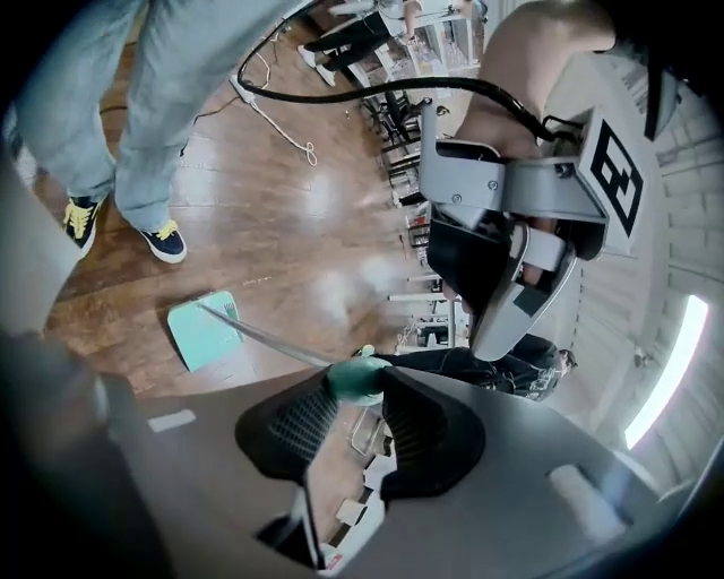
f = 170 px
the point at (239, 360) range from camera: 52.2 cm
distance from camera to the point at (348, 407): 111.3 cm
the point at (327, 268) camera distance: 102.7 cm
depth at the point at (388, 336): 180.9 cm
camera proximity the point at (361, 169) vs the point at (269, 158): The point at (269, 158)
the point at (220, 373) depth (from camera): 45.1 cm
